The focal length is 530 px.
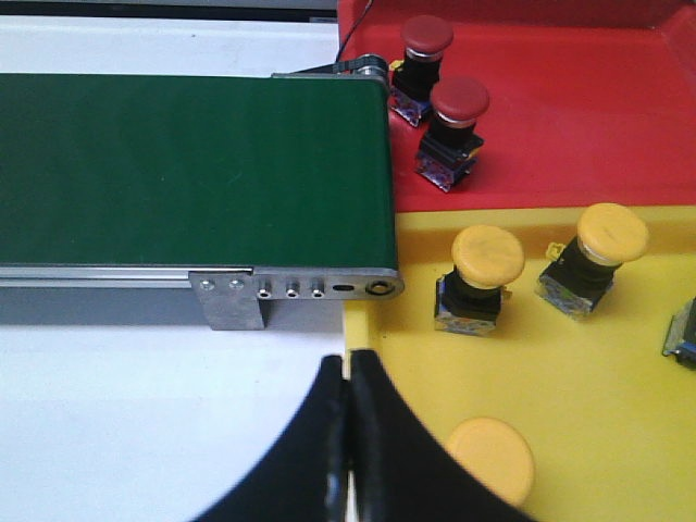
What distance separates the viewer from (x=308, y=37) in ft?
1.648

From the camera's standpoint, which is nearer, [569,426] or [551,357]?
[569,426]

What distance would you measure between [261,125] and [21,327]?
0.643 ft

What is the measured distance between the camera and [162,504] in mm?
284

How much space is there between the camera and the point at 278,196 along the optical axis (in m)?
0.308

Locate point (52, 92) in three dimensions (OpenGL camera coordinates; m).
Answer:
(-0.187, 0.100, -0.347)

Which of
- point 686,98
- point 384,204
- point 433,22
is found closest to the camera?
point 384,204

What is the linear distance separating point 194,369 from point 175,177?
0.115 meters

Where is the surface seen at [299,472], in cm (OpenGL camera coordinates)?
(-0.6, -2.9, -7.1)

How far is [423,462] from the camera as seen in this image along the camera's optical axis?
0.073 metres

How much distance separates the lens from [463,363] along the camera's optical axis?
1.072 ft

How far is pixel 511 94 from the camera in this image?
46.3 centimetres

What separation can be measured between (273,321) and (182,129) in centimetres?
13.3

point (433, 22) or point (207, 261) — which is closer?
point (207, 261)

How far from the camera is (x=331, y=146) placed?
12.99 inches

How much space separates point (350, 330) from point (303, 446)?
22.9 cm

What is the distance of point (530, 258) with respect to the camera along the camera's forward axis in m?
0.368

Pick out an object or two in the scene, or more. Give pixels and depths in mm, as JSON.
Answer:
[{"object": "yellow tray", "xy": [610, 381], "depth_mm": 323}, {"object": "red tray", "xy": [587, 120], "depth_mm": 449}]
